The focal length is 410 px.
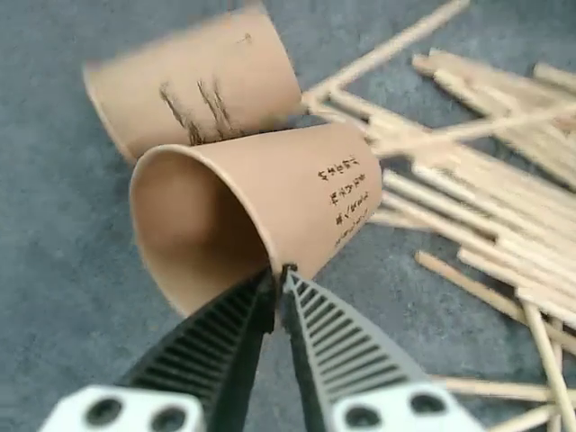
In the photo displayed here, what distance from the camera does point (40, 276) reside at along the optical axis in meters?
0.258

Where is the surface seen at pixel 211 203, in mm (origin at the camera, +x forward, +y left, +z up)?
(183, 34, 5)

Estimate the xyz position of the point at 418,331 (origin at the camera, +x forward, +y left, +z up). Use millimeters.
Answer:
(208, -67, -59)

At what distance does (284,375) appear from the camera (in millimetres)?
218

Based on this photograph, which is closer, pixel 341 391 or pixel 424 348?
pixel 341 391

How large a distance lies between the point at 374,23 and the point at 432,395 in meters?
0.217

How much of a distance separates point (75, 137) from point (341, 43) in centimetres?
17.9

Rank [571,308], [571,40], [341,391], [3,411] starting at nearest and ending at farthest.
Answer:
[341,391]
[571,308]
[571,40]
[3,411]

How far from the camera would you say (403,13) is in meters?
0.232

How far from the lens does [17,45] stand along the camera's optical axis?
0.285 metres

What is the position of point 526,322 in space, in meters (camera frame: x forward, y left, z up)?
(0.195, -0.115, -0.051)

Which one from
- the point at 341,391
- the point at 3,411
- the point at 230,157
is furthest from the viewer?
the point at 3,411

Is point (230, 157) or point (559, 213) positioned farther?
point (559, 213)

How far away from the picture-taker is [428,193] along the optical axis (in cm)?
20.8

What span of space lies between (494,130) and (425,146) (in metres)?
0.034

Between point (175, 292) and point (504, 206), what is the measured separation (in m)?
0.161

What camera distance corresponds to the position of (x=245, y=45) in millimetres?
187

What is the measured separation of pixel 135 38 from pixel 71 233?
13.3cm

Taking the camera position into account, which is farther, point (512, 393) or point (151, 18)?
point (151, 18)

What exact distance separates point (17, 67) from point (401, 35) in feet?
0.845

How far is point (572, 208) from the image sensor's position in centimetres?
19.8

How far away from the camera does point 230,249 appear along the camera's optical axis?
0.192 m

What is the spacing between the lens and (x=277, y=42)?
0.188 meters
